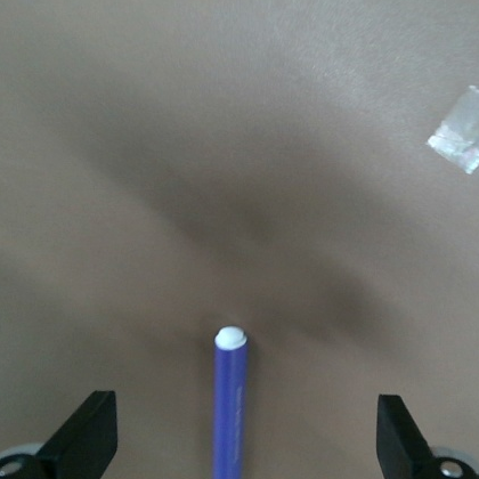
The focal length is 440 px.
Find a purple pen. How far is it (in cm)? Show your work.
Position in the image: (229, 415)
Edge pixels: (213, 415), (243, 416)
Size in the image = sqrt((243 - 213)^2 + (416 - 415)^2) = 30 px
Real size: about 1.5 cm
Depth = focal length * real size / size in the image = 440 * 1.5 / 30 = 22.0 cm
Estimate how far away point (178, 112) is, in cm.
19.5
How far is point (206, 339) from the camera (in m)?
0.225
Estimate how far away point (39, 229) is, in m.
0.218
